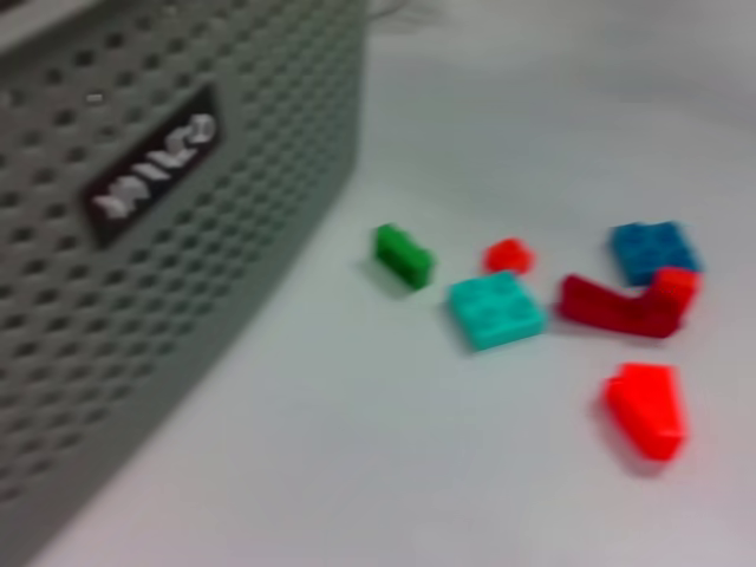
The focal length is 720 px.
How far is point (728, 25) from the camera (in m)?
0.512
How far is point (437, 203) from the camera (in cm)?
36.5
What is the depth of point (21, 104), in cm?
15.5
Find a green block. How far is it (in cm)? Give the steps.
Location: (397, 253)
Edges: (375, 232), (430, 278)
Span in pixels = √((430 - 375)² + (278 - 232)²) = 72 px
Real span ≈ 3.3 cm
Depth = focal length × real span / span in pixels = 720 × 3.3 / 72 = 33.0 cm
